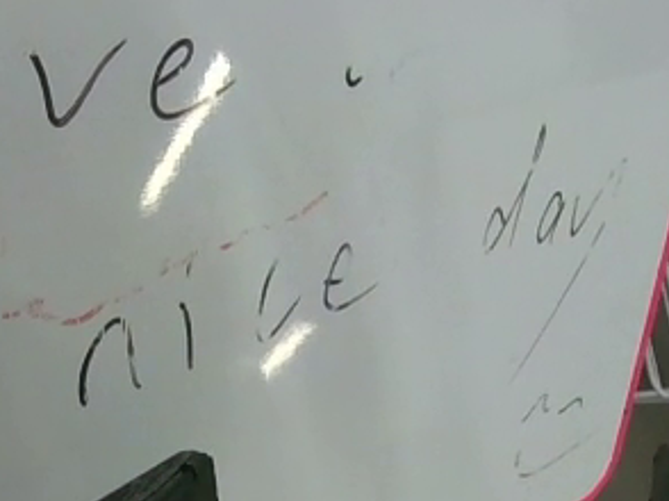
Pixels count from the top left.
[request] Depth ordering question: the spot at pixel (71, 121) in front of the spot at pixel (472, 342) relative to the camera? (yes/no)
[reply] yes
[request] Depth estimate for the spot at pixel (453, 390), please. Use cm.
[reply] The spot at pixel (453, 390) sits about 32.2 centimeters away.
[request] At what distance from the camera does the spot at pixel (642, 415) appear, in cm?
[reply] About 51.8 centimeters from the camera.
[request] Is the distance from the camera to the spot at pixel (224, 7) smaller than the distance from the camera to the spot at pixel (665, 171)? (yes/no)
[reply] yes
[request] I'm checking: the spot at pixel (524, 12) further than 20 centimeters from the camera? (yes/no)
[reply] yes
